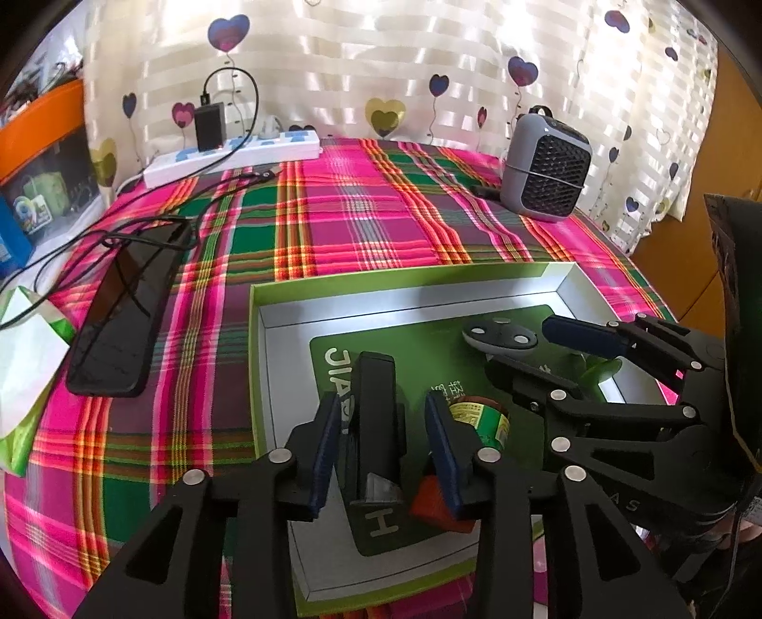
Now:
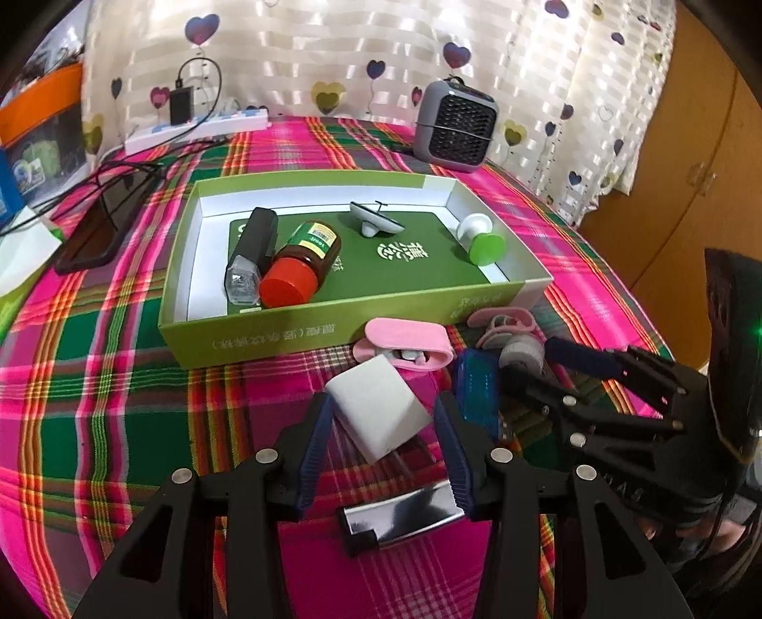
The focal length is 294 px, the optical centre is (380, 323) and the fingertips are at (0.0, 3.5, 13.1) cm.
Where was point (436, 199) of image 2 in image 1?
[548, 285]
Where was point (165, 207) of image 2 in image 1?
[204, 295]
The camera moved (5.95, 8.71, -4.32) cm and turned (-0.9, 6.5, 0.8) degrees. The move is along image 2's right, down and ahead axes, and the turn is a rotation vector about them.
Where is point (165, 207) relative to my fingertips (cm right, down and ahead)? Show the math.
In image 1: (204, 295)
Lens distortion: too large to triangulate
Depth ≈ 19.9 cm
Right of the camera ≈ -19.6 cm
Down from the camera ≈ -10.5 cm
From the fingertips = (right, down, depth) − fingertips = (-19.6, -10.5, 19.9) − (0.0, 3.5, 13.1) = (-19.6, -14.0, 6.8) cm
Would closing now pinch that exact spot? no
